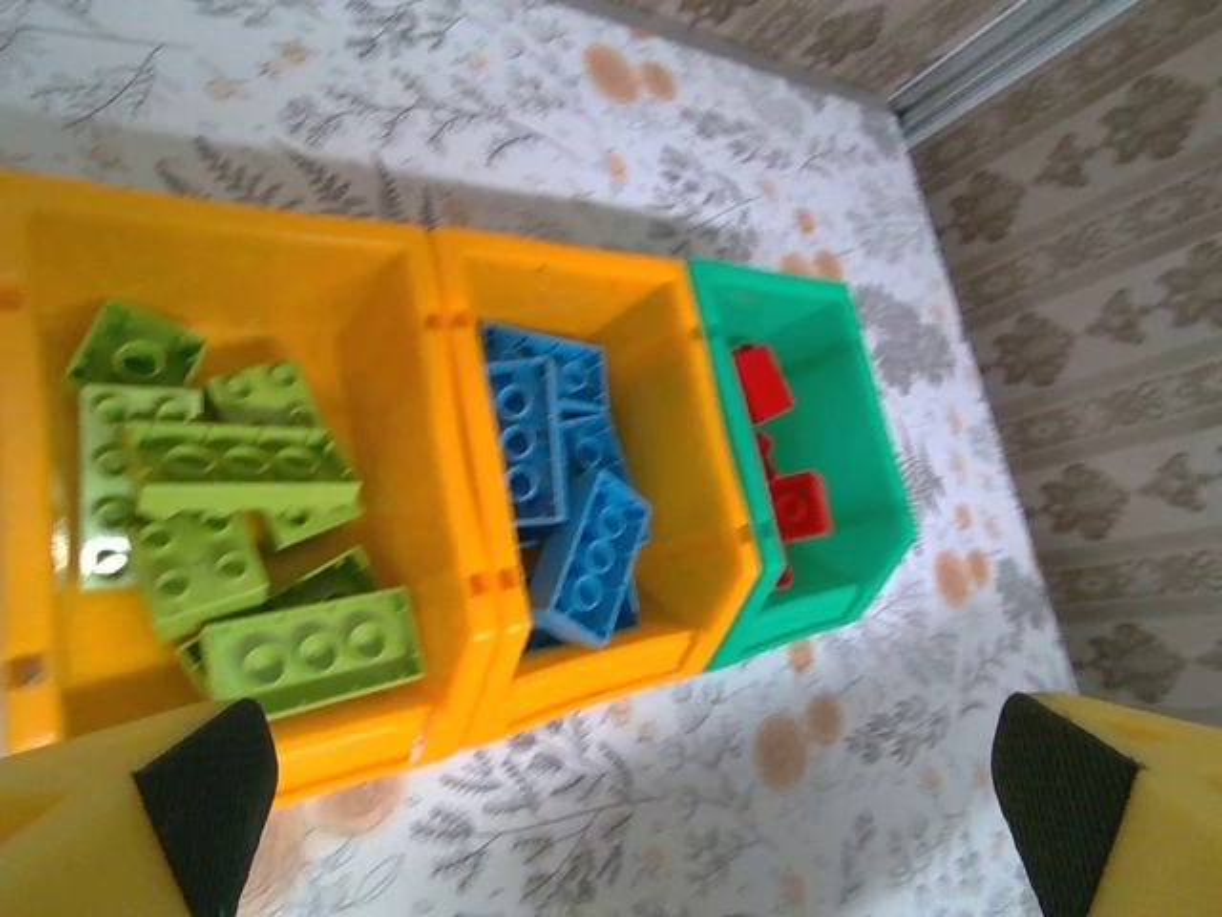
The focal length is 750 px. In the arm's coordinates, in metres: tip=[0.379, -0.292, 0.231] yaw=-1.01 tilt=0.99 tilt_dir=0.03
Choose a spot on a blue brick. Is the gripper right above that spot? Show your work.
Blue brick: at (583, 574)
Spot straight below the gripper: (290, 737)
Gap right in the picture ≈ 0.098 m
Gap up in the picture ≈ 0.059 m
Picture right, in the arm's axes = (cos(yaw), sin(yaw)) = (cos(-1.01), sin(-1.01)) = (0.532, -0.847)
Picture up, in the arm's axes = (-sin(yaw), cos(yaw)) = (0.847, 0.532)
Move = gap right × picture right + gap up × picture up = 0.098 × (0.532, -0.847) + 0.059 × (0.847, 0.532) = (0.102, -0.052) m
Target = tip + move = (0.379, -0.292) + (0.102, -0.052) = (0.481, -0.344) m
Distance to move = √(0.102² + (-0.052)²) = 0.114 m
Lined up (within 0.02 m)? 0.114 ≥ 0.02, so no
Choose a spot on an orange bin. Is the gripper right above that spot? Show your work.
Orange bin: at (631, 304)
Spot straight below the gripper: (290, 737)
Gap right in the picture ≈ 0.117 m
Gap up in the picture ≈ 0.181 m
Picture right, in the arm's axes = (cos(yaw), sin(yaw)) = (cos(-1.01), sin(-1.01)) = (0.532, -0.847)
Picture up, in the arm's axes = (-sin(yaw), cos(yaw)) = (0.847, 0.532)
Move = gap right × picture right + gap up × picture up = 0.117 × (0.532, -0.847) + 0.181 × (0.847, 0.532) = (0.216, -0.003) m
Target = tip + move = (0.379, -0.292) + (0.216, -0.003) = (0.595, -0.295) m
Distance to move = √(0.216² + (-0.003)²) = 0.216 m
Lined up (within 0.02 m)? 0.216 ≥ 0.02, so no
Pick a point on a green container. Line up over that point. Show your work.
Green container: at (833, 434)
Spot straight below the gripper: (290, 737)
Gap right in the picture ≈ 0.257 m
Gap up in the picture ≈ 0.152 m
Picture right, in the arm's axes = (cos(yaw), sin(yaw)) = (cos(-1.01), sin(-1.01)) = (0.532, -0.847)
Picture up, in the arm's axes = (-sin(yaw), cos(yaw)) = (0.847, 0.532)
Move = gap right × picture right + gap up × picture up = 0.257 × (0.532, -0.847) + 0.152 × (0.847, 0.532) = (0.265, -0.137) m
Target = tip + move = (0.379, -0.292) + (0.265, -0.137) = (0.644, -0.429) m
Distance to move = √(0.265² + (-0.137)²) = 0.298 m
Lined up already (within 0.02 m)? 0.298 ≥ 0.02, so no
